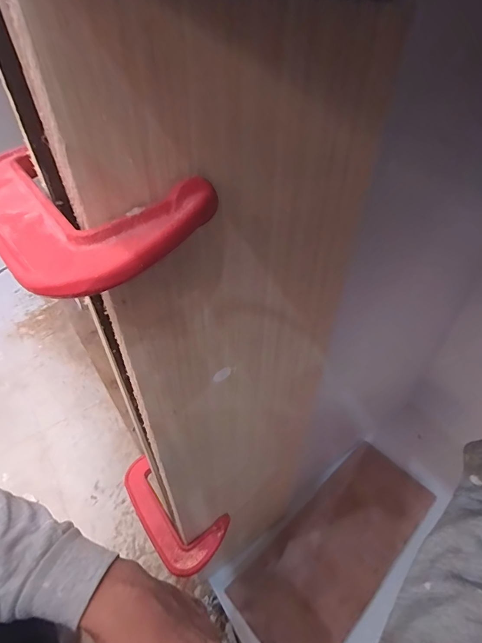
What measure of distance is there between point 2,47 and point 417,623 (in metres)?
0.369

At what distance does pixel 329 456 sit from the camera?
66.8 centimetres

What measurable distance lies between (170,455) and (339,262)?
216 mm

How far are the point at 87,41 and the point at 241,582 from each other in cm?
68.0

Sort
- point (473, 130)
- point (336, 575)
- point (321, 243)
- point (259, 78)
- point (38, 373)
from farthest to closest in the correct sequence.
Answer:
point (38, 373) > point (336, 575) > point (473, 130) > point (321, 243) > point (259, 78)

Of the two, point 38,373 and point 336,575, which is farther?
point 38,373

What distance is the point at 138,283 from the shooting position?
17.6cm

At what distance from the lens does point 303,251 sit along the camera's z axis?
0.784ft

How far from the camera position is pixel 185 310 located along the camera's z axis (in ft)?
0.676

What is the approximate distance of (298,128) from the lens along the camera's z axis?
184 millimetres

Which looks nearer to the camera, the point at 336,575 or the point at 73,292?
the point at 73,292

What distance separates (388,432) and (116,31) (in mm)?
884

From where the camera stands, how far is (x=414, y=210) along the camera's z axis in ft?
1.468

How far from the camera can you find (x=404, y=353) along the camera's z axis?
585 millimetres

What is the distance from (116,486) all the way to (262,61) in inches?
33.76

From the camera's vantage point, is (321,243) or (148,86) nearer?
(148,86)

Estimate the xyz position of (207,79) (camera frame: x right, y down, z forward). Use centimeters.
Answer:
(-1.3, -9.9, 14.6)

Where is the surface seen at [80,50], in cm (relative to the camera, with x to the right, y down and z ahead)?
(-5.1, -8.6, 11.5)

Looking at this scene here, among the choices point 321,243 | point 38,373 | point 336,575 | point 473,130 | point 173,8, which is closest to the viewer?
point 173,8

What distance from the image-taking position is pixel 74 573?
0.265 meters

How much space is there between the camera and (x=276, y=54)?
0.155 metres

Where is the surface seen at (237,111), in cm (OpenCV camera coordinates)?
(-0.1, -9.5, 16.0)

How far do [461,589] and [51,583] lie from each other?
29.2 cm
